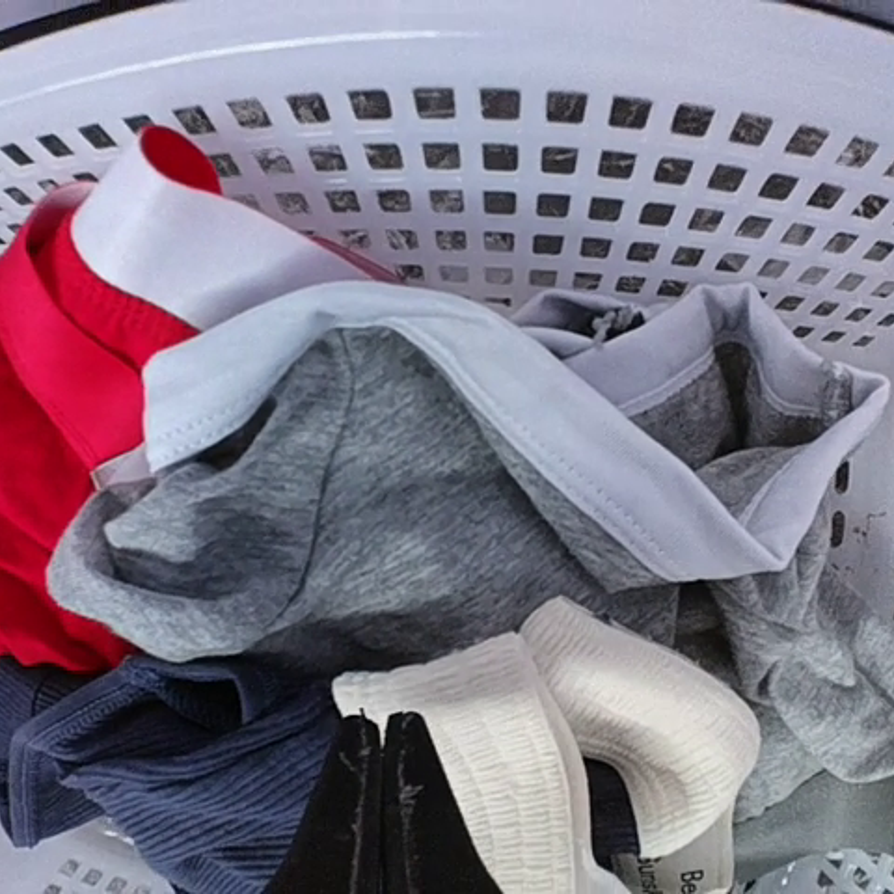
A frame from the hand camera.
i need the depth for the ribbed navy cloth located at <198, 755>
Measure in m. Digits only. 0.109
I want to point straight at the white basket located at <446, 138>. In my camera view, up or down? up
Looking at the gripper, is the ribbed navy cloth located at <198, 755> off to its left or its right? left
Do we move right or left to line up with the white basket? right
Would the hand remain short of the white basket following a 0.02 m forward move along its axis? Write 1 for yes and 0 for no. 1
